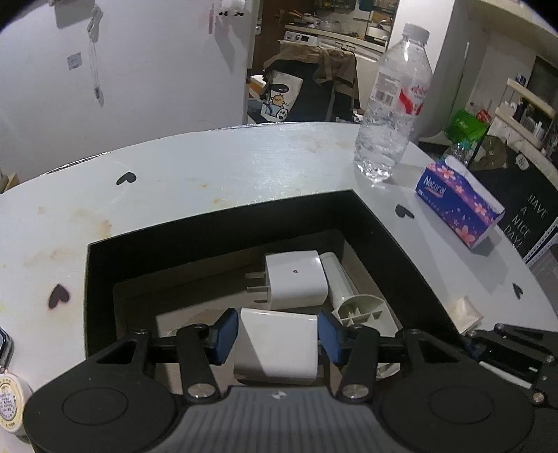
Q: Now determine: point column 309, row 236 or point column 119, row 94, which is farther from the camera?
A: point column 119, row 94
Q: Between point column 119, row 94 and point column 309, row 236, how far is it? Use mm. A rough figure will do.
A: 936 mm
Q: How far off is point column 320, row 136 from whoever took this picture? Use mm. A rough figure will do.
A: 390 mm
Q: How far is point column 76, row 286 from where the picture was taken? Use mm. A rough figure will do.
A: 178 mm
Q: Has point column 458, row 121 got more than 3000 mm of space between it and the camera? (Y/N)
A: N
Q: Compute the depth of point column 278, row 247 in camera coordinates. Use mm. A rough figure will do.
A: 206 mm
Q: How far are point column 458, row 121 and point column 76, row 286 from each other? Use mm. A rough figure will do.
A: 1951 mm
